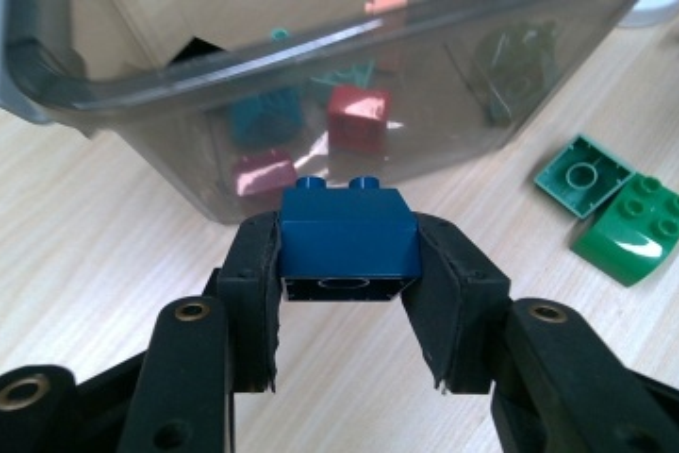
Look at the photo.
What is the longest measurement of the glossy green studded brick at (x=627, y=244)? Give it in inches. 2.0
